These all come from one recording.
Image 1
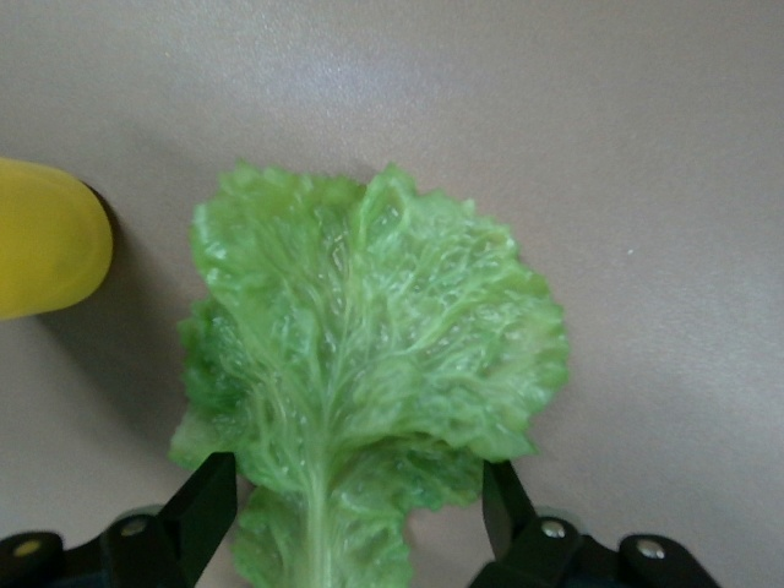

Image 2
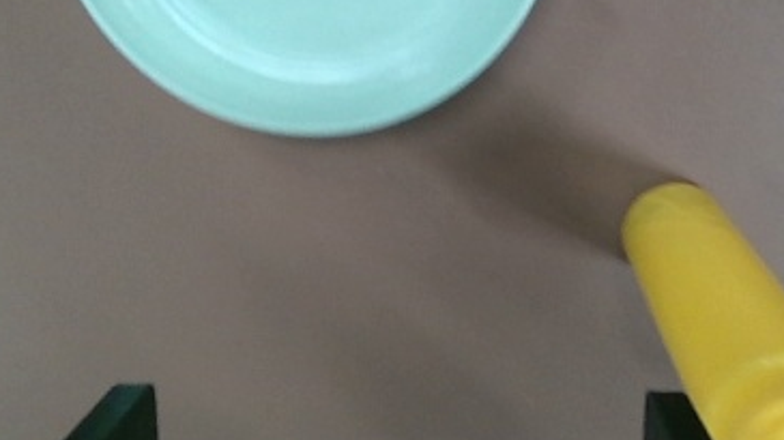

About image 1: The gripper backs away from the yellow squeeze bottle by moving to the right.
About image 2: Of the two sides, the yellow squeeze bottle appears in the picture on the right.
